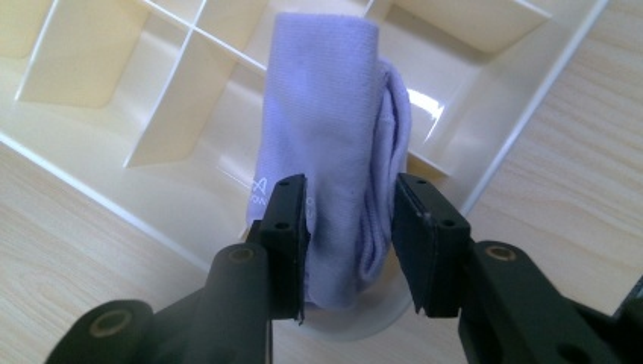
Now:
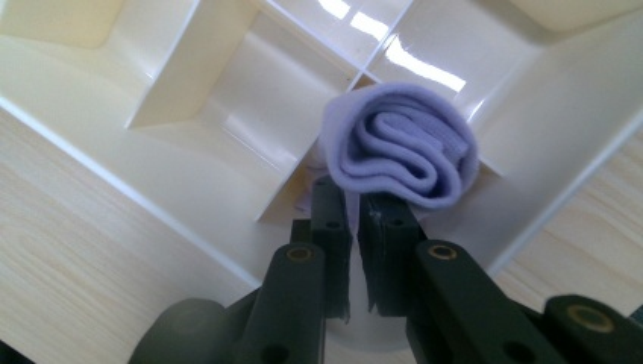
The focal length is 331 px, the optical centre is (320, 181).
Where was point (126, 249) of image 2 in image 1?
[136, 286]
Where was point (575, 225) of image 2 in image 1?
[550, 215]
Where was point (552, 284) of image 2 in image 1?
hidden
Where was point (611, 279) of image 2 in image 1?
[597, 264]
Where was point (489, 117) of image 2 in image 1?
[448, 124]
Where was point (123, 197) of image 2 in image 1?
[131, 237]
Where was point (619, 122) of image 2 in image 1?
[524, 107]
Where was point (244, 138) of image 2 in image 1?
[234, 170]
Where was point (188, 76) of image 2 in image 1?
[178, 120]
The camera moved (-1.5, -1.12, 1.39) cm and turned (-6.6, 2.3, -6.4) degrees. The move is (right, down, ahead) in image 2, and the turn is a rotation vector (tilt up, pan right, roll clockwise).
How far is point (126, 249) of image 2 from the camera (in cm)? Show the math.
In image 1: (136, 286)
Lens distortion: small
With the camera's turn undone = (136, 286) rotated by (6.6, -2.3, 6.4) degrees = (115, 226)
Disparity in y = 226 - 249 = -23 px
Pixels from centre = 226 - 181 = 45 px
Depth = (focal length * move down - pixels from centre * move ahead) / disparity = (331 * (-1.12) - 45 * 1.39) / (-23) = (-370.72 - 62.55) / (-23) = -433.27 / (-23) = 18.8 cm
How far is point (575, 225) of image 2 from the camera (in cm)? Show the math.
In image 1: (550, 215)
Lens distortion: small
With the camera's turn undone = (550, 215) rotated by (6.6, -2.3, 6.4) degrees = (526, 200)
Disparity in x = 526 - 575 = -49 px
Pixels from centre = 526 - 320 = 206 px
Depth = (focal length * move right - pixels from centre * move ahead) / disparity = (331 * (-1.5) - 206 * 1.39) / (-49) = (-496.5 - 286.34) / (-49) = -782.84 / (-49) = 16.0 cm
